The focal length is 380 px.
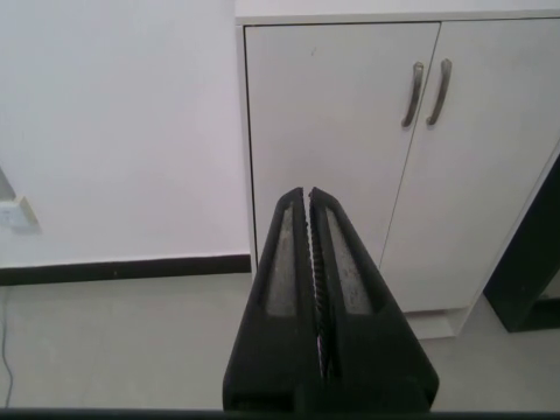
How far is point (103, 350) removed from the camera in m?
0.876

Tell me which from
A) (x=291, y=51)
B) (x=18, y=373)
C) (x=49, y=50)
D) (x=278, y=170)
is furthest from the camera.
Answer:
(x=18, y=373)

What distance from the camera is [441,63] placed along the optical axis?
472 millimetres

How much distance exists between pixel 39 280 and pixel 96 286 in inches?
5.94

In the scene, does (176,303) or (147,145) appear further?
(176,303)

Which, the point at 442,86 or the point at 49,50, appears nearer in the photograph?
the point at 442,86

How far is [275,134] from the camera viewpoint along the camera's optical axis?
19.78 inches

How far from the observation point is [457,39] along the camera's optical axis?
1.491 ft

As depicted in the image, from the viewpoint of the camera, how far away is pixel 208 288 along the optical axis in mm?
1001

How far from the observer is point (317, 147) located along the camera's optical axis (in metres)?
0.526

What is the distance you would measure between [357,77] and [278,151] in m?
0.137

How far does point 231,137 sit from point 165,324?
0.490m

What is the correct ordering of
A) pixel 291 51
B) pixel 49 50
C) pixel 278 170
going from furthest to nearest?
pixel 49 50
pixel 278 170
pixel 291 51

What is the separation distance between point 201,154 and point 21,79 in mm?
346

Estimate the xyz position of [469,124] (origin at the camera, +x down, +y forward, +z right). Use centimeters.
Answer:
(-11.9, 53.2, 26.2)

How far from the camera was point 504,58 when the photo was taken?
476 mm

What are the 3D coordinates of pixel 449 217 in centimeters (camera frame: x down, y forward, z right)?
(1.3, 64.8, 28.6)

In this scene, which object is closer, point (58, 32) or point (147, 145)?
point (58, 32)

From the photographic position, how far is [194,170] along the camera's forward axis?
835mm

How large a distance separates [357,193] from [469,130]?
0.178 meters

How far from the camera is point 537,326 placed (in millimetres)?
920

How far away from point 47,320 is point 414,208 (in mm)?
896

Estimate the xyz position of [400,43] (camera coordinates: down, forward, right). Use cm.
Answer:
(-19.5, 45.0, 14.1)
